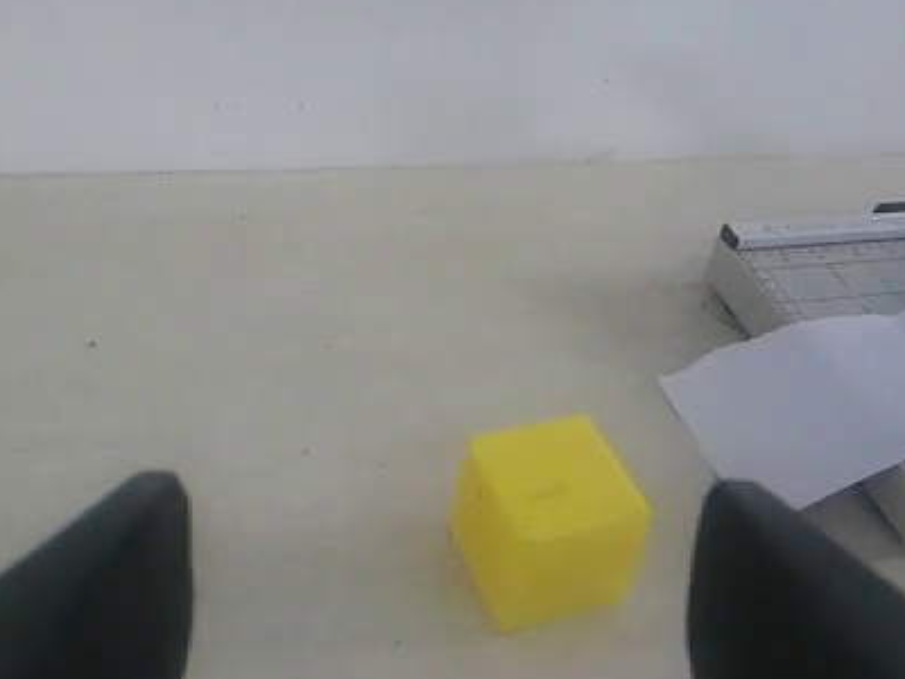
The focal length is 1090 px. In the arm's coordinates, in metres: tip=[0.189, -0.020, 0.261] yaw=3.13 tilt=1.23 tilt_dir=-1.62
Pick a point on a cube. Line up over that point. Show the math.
Cube: at (550, 514)
Where the gripper would land: below the picture
Offset right in the picture ≈ 0.078 m
Offset up in the picture ≈ 0.212 m
Picture right, in the arm's axes = (cos(yaw), sin(yaw)) = (cos(3.13), sin(3.13)) = (-1.000, 0.012)
Picture up, in the arm's axes = (-sin(yaw), cos(yaw)) = (-0.012, -1.000)
Move = offset right × picture right + offset up × picture up = 0.078 × (-1.000, 0.012) + 0.212 × (-0.012, -1.000) = (-0.081, -0.211) m
New position = tip + move = (0.189, -0.020) + (-0.081, -0.211) = (0.108, -0.231) m
Distance to move = √((-0.081)² + (-0.211)²) = 0.226 m
Lined up to begin with (within 0.02 m)? 0.226 ≥ 0.02, so no
